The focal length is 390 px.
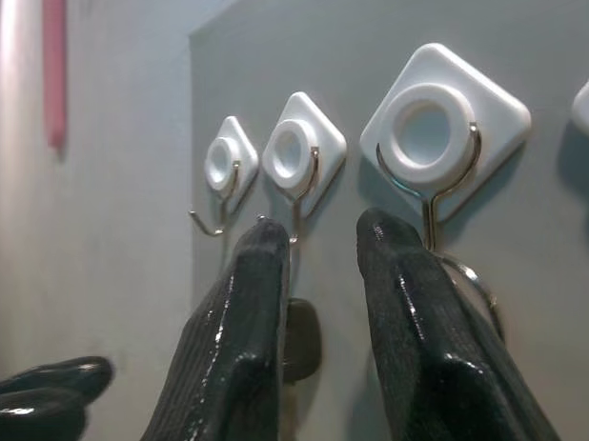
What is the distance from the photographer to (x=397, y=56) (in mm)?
133

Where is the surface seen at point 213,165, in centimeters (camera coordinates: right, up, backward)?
(-4.7, 3.2, -22.3)

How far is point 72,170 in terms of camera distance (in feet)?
1.79

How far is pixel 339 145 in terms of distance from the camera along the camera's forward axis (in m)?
0.15

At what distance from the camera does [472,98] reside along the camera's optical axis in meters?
0.11

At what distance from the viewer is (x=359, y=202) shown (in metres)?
0.15

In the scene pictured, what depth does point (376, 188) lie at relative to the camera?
139 mm

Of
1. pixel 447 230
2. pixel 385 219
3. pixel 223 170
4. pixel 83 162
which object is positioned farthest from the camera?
pixel 83 162

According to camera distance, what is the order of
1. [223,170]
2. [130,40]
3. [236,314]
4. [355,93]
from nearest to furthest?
1. [236,314]
2. [355,93]
3. [223,170]
4. [130,40]

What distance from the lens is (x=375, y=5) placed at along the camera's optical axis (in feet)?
0.46

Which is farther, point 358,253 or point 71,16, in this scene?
point 71,16

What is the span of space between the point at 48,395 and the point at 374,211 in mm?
184

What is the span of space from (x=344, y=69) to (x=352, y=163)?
0.126 feet

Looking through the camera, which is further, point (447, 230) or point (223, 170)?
point (223, 170)

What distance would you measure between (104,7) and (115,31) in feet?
0.21

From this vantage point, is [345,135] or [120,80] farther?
[120,80]

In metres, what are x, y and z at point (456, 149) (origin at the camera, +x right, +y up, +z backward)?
(0.047, 0.021, -0.109)

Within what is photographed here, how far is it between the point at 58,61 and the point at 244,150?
1.840 feet

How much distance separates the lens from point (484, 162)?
0.353 ft

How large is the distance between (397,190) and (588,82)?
0.06 metres

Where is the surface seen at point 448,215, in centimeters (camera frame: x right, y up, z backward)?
(4.8, 0.2, -11.8)

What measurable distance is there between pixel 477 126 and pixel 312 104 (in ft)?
0.24

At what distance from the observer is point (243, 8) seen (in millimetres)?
209
